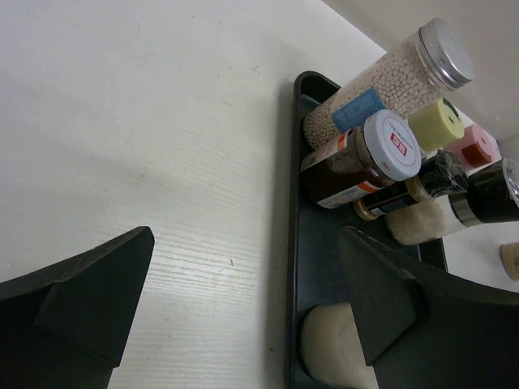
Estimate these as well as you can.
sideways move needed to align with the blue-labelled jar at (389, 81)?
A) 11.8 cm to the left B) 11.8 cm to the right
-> B
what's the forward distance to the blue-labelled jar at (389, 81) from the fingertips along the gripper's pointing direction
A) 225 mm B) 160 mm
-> B
